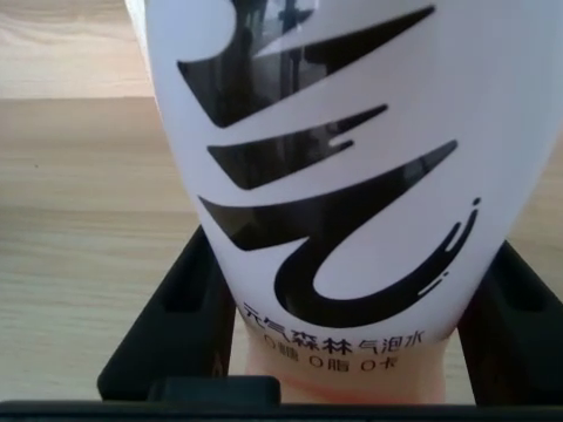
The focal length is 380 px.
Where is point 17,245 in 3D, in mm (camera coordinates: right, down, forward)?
(-164, 22, 251)

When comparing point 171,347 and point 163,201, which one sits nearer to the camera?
point 171,347

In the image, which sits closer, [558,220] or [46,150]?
[558,220]

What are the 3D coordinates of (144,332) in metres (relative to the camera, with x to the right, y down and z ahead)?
(-0.027, 0.024, 0.078)

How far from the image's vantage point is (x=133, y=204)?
0.882 feet

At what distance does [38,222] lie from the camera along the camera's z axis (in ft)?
0.878

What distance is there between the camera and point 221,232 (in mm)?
73

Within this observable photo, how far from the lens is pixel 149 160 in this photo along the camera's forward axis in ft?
1.030

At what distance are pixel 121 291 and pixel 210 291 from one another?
0.140 metres

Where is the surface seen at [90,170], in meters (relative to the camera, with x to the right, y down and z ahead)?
(-0.149, -0.032, 0.314)

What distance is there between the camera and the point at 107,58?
404 mm

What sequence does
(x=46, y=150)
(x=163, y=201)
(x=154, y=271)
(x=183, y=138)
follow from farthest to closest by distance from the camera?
(x=46, y=150) > (x=163, y=201) > (x=154, y=271) > (x=183, y=138)

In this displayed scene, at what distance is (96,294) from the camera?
0.208 m

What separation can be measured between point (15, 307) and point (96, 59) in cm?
29.2

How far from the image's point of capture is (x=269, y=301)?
7.6 cm

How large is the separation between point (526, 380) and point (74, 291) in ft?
0.702

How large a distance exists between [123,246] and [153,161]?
97mm

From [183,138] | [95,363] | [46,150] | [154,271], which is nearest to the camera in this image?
[183,138]

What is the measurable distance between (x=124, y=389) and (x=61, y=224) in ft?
0.747

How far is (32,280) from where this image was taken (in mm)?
223

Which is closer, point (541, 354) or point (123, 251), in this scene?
point (541, 354)

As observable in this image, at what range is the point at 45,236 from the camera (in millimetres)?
255

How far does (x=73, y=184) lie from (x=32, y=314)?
124 mm
